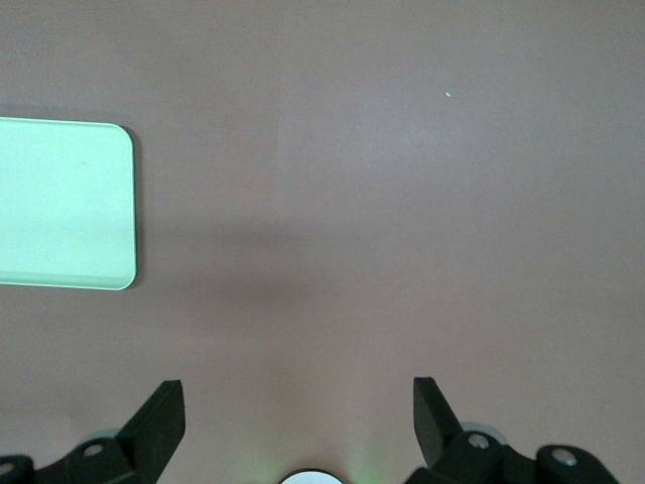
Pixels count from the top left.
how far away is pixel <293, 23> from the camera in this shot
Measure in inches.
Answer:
about 22.5 inches
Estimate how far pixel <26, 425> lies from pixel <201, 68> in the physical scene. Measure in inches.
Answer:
about 27.6 inches
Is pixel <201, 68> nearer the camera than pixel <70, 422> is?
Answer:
yes
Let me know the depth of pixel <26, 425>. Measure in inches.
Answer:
about 27.6 inches
